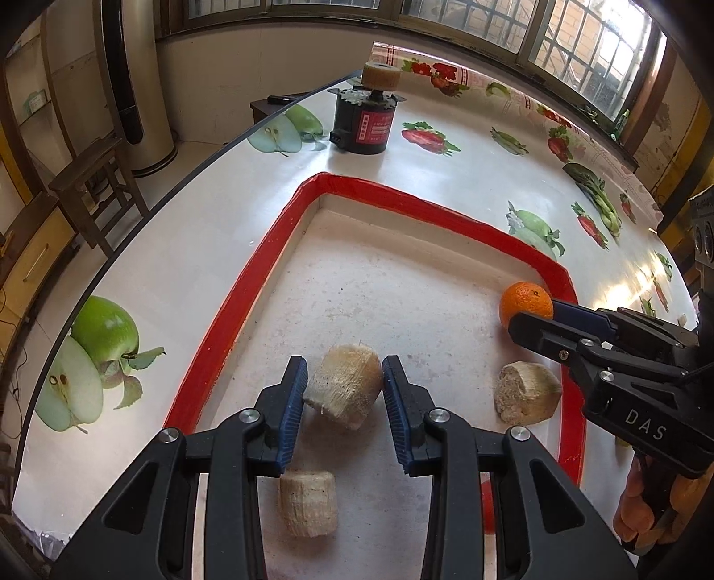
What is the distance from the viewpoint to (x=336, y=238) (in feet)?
0.590

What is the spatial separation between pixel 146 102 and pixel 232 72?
55.0 cm

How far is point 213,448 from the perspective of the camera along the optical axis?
6.1 cm

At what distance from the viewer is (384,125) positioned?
22.5 centimetres

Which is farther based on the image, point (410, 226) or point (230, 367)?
point (410, 226)

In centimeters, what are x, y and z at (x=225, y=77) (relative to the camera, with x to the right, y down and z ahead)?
(-66.3, -121.8, 109.2)

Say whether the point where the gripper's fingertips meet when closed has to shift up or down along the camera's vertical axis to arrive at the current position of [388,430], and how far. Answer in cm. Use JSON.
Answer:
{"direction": "down", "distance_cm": 3.2}

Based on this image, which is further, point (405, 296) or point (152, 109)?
point (152, 109)

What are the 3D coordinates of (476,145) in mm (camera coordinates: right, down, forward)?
(186, -204, 309)

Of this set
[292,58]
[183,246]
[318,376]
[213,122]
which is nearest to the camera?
[318,376]

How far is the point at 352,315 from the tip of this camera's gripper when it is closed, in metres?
0.031

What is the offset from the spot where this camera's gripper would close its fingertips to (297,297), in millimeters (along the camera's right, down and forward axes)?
(-25, -32, 23)

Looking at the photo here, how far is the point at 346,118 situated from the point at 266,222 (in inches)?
5.14

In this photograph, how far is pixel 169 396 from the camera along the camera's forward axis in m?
0.115

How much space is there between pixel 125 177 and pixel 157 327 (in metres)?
1.376

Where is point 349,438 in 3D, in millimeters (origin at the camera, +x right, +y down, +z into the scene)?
(3, 69, 117)

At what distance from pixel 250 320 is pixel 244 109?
1.667 metres

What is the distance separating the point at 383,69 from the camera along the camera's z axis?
0.178m

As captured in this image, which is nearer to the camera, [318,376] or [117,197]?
[318,376]

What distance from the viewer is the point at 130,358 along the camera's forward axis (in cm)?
11.6

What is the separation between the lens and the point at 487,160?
29.0 cm

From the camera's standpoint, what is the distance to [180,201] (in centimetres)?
15.6

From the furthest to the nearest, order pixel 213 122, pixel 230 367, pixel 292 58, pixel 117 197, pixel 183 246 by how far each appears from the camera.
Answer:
pixel 213 122 → pixel 117 197 → pixel 292 58 → pixel 183 246 → pixel 230 367

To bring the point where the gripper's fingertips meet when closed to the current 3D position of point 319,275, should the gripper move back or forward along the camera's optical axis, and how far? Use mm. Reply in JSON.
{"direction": "forward", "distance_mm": 32}

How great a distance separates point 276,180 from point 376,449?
0.200 metres

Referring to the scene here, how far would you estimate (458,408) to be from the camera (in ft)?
0.424

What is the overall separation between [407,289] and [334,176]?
87 millimetres
